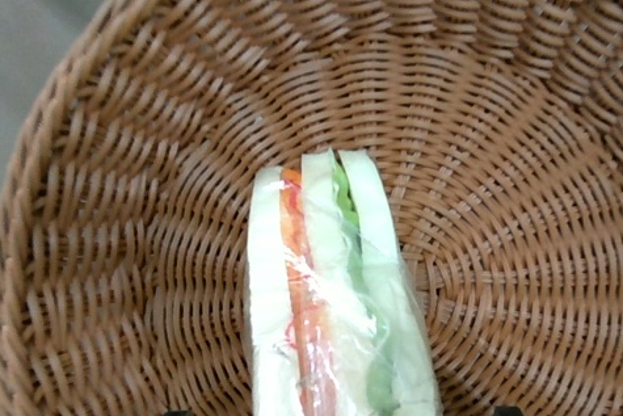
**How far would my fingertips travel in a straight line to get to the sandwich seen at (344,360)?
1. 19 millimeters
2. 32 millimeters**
2

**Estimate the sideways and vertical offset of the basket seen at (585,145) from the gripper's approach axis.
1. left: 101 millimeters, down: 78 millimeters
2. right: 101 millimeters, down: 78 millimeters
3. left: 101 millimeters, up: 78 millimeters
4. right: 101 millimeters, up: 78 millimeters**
4

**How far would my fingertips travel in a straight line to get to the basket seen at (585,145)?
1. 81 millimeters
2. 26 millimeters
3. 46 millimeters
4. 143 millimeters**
4

